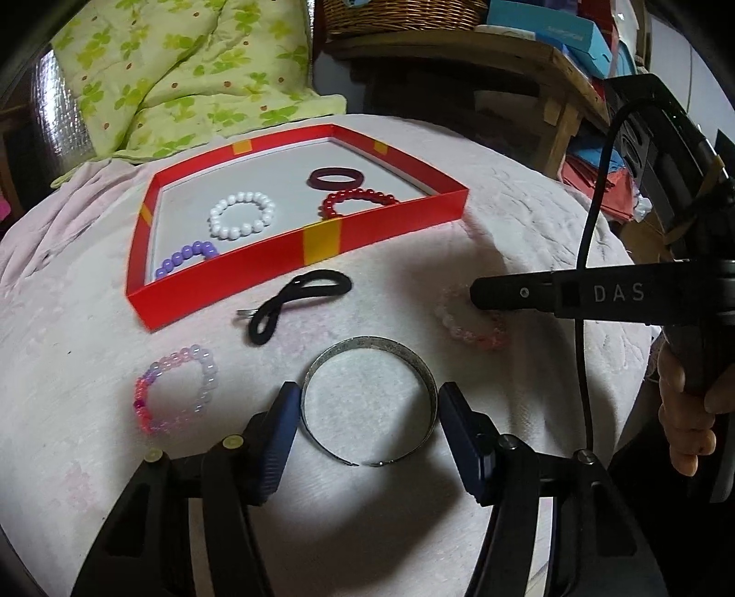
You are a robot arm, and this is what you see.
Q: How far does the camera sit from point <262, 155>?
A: About 315 millimeters
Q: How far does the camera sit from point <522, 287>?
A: About 126 millimeters
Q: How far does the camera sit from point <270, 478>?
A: About 71 millimeters
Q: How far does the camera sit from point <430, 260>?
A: About 191 millimeters
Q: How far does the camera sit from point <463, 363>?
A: About 140 millimeters
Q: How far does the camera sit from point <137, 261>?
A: About 150 millimeters
